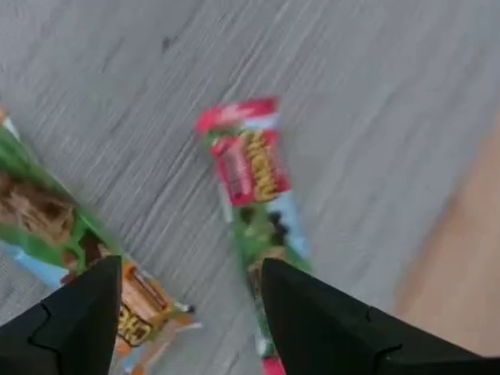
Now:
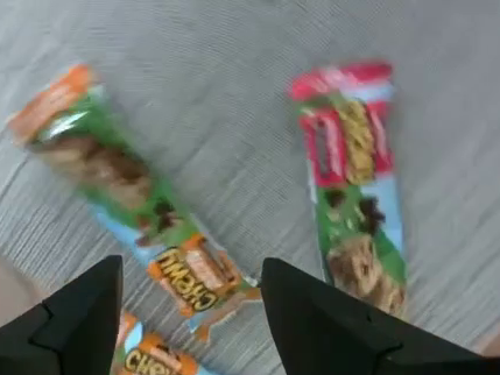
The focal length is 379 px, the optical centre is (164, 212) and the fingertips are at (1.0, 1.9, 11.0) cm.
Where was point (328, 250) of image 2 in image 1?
[247, 266]
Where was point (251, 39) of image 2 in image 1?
[153, 79]
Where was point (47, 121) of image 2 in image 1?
out of view
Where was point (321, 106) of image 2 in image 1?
[226, 136]
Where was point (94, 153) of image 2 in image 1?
[10, 189]
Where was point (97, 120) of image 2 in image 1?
[11, 154]
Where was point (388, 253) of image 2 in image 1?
[297, 261]
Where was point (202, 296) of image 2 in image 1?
[137, 329]
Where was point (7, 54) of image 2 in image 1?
out of view
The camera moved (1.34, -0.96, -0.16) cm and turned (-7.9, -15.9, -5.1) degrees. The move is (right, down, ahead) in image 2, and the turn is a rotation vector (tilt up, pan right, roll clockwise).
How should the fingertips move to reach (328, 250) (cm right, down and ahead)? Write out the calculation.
Match in image 1: (247, 266)
Lens distortion: small
Corrected for the turn = (247, 266) rotated by (7.9, 15.9, 5.1) degrees = (362, 229)
Disparity in x = 362 - 328 = 34 px
Pixels from centre = 362 - 164 = 198 px
Depth = (focal length * move right - pixels from centre * move ahead) / disparity = (379 * 1.34 - 198 * (-0.16)) / 34 = (507.86 - (-31.68)) / 34 = 539.54 / 34 = 15.9 cm
Right of the camera = (x - centre x) * depth / focal length = (328 - 164) * 15.9 / 379 = 6.9 cm
Down from the camera = (y - centre y) * depth / focal length = (250 - 212) * 15.9 / 379 = 1.6 cm
From the fingertips = (right, down, depth) - fingertips = (6.9, 1.6, 15.9) - (1.0, 1.9, 11.0) = (5.9, -0.3, 4.9) cm
Between the fingers? no
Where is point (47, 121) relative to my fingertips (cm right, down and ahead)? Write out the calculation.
Match in image 1: out of view, so can't triangulate
Depth by eye ≈ 16.5 cm
Right of the camera = (x - centre x) * depth / focal length = (47 - 164) * 16.5 / 379 = -5.1 cm
Down from the camera = (y - centre y) * depth / focal length = (121 - 212) * 16.5 / 379 = -4.0 cm
From the fingertips = (right, down, depth) - fingertips = (-5.1, -4.0, 16.5) - (1.0, 1.9, 11.0) = (-6.1, -5.9, 5.5) cm
Between the fingers? no
